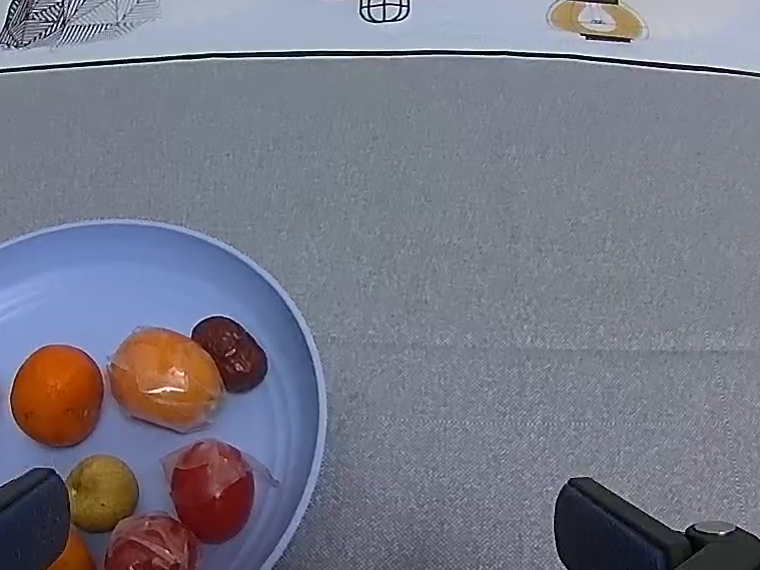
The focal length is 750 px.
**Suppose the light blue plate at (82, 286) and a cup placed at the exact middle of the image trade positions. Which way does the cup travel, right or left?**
left

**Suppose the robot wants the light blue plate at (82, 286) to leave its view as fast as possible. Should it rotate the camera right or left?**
right

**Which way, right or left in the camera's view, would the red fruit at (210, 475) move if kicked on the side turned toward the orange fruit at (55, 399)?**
right

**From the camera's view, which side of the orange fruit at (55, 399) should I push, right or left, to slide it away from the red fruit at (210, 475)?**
right

